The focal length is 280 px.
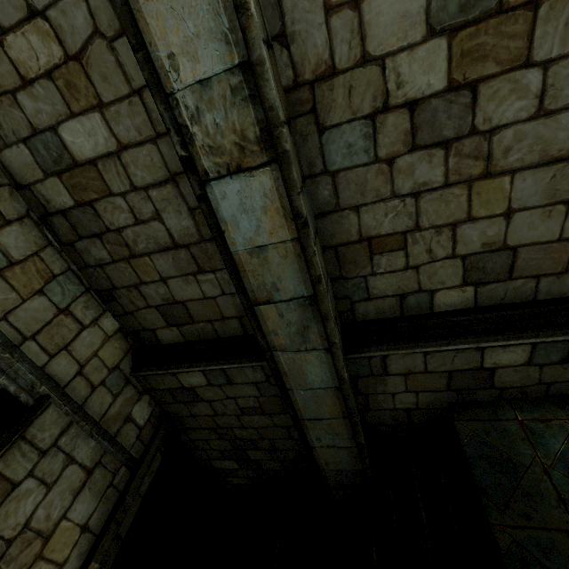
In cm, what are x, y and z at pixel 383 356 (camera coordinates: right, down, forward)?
(116, 85, 333)

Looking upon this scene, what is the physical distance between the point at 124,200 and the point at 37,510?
3361 mm

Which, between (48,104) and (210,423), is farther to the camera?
(210,423)

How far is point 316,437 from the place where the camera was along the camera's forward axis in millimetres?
3551

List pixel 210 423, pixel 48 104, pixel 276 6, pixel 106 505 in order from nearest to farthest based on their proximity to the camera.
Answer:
1. pixel 276 6
2. pixel 48 104
3. pixel 106 505
4. pixel 210 423

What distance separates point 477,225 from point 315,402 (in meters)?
2.44

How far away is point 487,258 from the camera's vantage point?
112 inches

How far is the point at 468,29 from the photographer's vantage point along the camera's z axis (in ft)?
6.43

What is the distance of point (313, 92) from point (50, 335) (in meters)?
3.80

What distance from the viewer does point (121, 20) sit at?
1.62m

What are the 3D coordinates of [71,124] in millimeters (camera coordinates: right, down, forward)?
(-2033, -1524, 2717)

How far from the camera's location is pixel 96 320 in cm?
391

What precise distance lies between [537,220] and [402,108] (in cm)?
160

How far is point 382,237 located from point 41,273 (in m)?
3.89

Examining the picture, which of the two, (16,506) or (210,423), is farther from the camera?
(210,423)

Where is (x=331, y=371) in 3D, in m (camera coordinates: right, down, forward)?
(0.47, 0.88, 2.89)

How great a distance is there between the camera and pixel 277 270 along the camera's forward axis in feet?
7.76

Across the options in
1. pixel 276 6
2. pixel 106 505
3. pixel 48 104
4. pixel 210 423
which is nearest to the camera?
pixel 276 6

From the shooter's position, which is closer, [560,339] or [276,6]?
[276,6]

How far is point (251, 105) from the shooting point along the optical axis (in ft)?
5.80

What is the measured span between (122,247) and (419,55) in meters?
3.46

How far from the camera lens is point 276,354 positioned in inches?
114

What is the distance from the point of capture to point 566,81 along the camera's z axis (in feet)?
6.66
